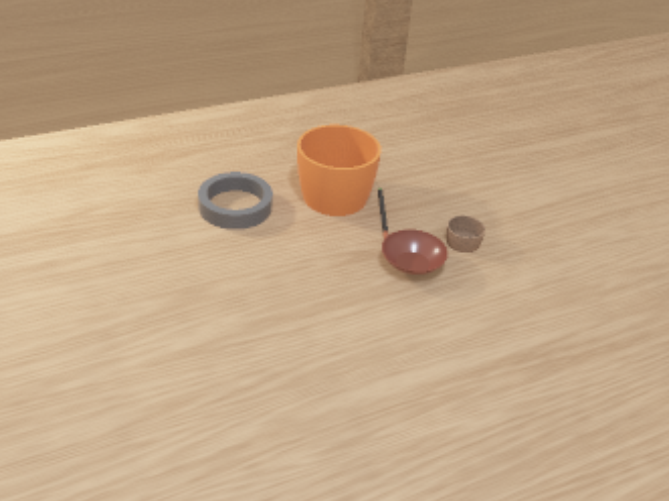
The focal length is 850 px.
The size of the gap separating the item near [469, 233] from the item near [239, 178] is 235 mm.
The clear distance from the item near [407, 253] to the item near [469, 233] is 23 mm.
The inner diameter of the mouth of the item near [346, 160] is 104 mm.
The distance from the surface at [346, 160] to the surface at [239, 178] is 154 mm.
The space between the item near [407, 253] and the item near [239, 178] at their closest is 164 mm.
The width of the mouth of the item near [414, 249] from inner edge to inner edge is 81 mm.
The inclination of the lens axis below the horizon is 39°.
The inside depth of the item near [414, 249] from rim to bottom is 21 mm.
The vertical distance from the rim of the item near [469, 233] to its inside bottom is 24 mm.
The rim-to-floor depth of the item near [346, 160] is 82 mm.
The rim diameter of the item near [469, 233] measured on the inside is 46 mm.
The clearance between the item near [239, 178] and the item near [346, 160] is 40 mm.
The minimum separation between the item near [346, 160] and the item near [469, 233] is 115 mm.
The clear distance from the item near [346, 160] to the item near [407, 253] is 78 mm.
